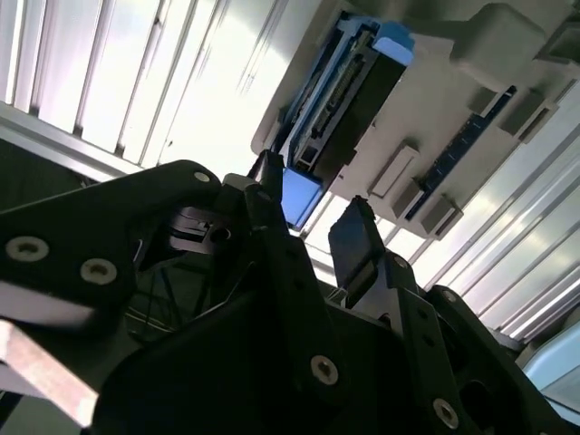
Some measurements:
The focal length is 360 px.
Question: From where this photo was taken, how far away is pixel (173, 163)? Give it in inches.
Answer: Around 4.1 inches.

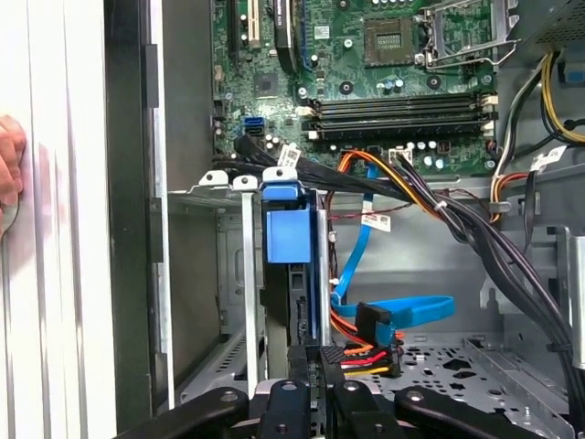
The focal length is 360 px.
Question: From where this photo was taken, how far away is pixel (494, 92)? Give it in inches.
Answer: Around 12.1 inches.

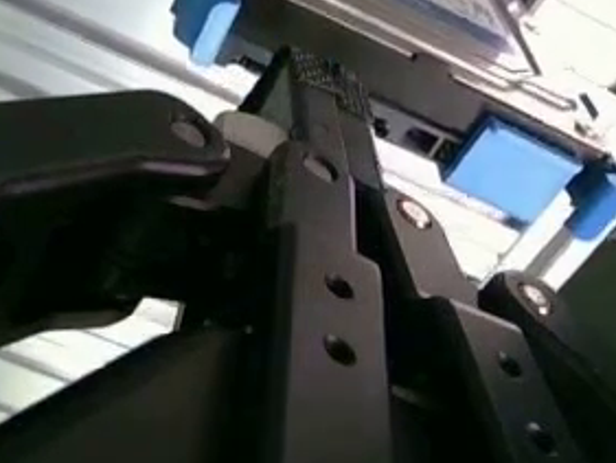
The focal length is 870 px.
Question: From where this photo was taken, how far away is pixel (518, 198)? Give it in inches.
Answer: Around 8.5 inches.

